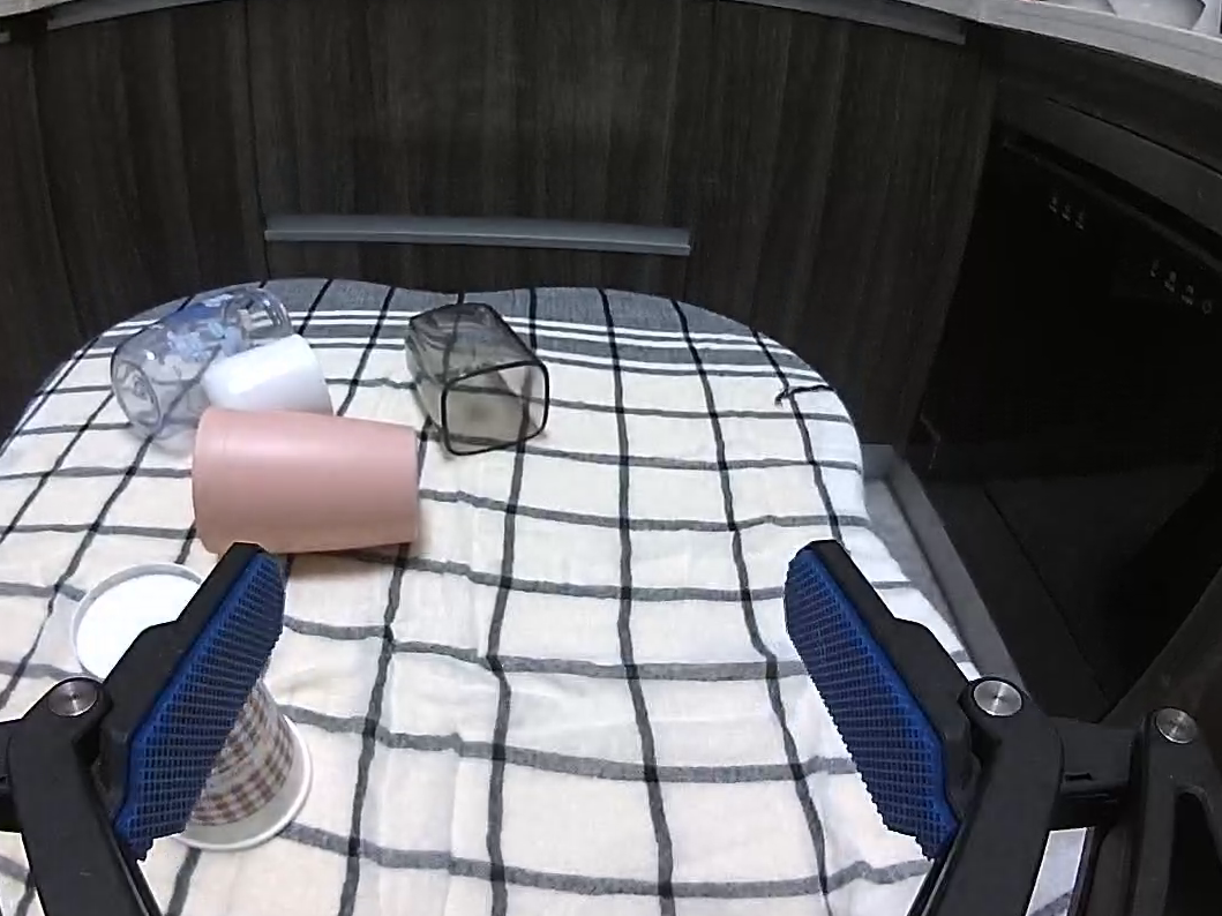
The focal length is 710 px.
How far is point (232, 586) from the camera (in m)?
0.094
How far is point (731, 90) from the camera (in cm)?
83.0
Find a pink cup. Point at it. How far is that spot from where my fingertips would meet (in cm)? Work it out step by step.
Where the fingertips would meet: at (539, 554), depth ~ 12.9 cm
Pink cup: at (307, 483), depth ~ 31.0 cm
Forward = object depth - fingertip depth = 31.0 - 12.9 = 18.1 cm
Right of the fingertips ~ -10.4 cm
Down from the fingertips ~ 2.1 cm
Distance = sqrt(forward**2 + right**2 + down**2) = sqrt(18.1**2 + (-10.4)**2 + 2.1**2) = 21.0 cm
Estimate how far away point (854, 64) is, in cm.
79.4
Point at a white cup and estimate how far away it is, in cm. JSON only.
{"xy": [270, 380], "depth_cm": 37.5}
